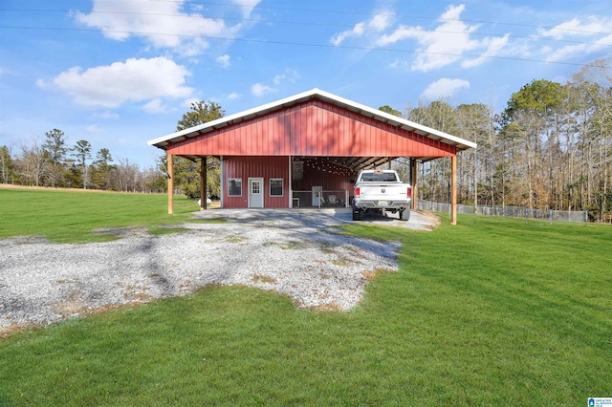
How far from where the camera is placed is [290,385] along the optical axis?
116 inches

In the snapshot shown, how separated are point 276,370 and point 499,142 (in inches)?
1620

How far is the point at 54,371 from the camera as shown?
10.3ft

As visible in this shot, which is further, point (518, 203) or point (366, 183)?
point (518, 203)

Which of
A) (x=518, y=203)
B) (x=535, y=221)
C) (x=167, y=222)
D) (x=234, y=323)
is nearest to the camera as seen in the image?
(x=234, y=323)

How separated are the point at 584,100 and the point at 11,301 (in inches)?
1650

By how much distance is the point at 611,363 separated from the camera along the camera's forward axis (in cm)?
336

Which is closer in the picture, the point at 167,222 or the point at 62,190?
the point at 167,222

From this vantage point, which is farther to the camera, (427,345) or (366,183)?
(366,183)

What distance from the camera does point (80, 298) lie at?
16.3 ft

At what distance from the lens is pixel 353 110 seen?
16.1m

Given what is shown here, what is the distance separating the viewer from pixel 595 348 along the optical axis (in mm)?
3664

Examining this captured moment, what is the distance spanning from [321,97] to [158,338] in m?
14.5

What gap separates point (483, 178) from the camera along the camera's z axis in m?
37.0

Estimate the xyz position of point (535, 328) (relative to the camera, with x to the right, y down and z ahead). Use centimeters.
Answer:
(296, 161, 414)

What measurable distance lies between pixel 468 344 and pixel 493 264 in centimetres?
429

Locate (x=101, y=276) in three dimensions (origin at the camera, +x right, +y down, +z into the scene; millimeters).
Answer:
(-3742, 1341, 5871)

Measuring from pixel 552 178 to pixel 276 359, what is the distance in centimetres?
3698

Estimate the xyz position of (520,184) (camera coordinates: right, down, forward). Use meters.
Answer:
(21.70, -1.88, 32.38)

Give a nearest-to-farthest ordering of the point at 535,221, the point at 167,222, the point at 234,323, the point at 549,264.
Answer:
the point at 234,323 → the point at 549,264 → the point at 167,222 → the point at 535,221

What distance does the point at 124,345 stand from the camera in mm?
3643

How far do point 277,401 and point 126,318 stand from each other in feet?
8.97

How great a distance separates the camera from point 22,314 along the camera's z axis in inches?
173
